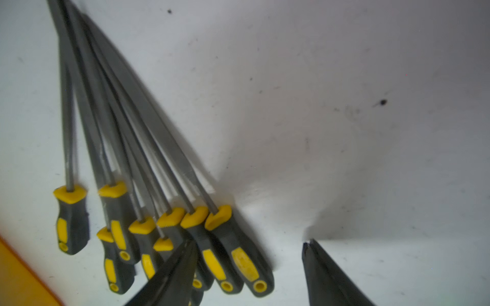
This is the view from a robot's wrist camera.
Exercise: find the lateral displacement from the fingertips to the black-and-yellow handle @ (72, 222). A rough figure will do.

13cm to the left

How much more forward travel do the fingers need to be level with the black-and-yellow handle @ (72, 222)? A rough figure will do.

3cm

